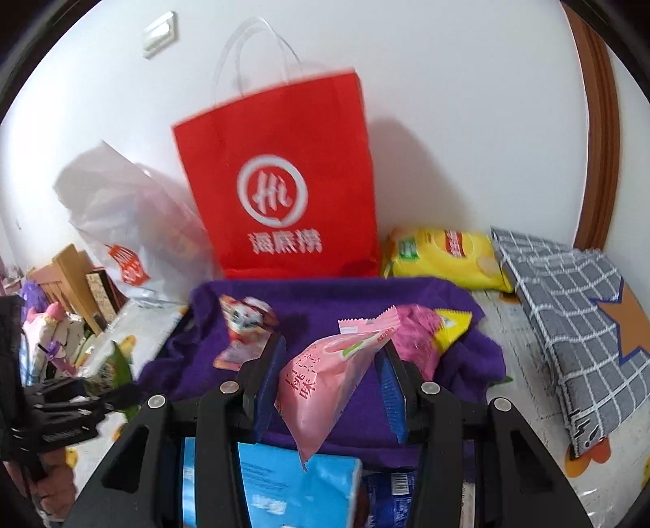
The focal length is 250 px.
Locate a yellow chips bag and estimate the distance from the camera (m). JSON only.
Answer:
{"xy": [443, 252], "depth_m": 0.316}

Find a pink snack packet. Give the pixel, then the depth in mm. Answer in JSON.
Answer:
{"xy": [333, 378], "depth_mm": 85}

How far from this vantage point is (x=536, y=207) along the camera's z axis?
0.325 metres

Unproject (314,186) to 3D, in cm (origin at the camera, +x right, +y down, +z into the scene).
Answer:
(-1.6, -9.5, 25.3)

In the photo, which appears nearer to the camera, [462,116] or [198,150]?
[198,150]

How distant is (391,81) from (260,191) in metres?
0.246

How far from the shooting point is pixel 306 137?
0.222m

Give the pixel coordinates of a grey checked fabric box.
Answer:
(569, 325)

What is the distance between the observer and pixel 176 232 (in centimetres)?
32.7

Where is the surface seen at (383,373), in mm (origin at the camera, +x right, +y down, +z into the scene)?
(22, 39, 93)

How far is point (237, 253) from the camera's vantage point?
328 mm

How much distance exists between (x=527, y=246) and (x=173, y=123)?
653mm

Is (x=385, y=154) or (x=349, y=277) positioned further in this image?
(x=385, y=154)

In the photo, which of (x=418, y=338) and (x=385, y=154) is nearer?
(x=418, y=338)

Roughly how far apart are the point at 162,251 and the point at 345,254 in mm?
266

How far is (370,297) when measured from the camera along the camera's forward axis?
0.306 meters

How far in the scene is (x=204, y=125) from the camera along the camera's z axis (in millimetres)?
223

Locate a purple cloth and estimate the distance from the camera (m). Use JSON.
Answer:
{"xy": [325, 301], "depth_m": 0.321}

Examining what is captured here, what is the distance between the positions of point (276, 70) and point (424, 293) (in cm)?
37.8

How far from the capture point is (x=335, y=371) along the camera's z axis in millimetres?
86

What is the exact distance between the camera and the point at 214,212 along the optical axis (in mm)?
293
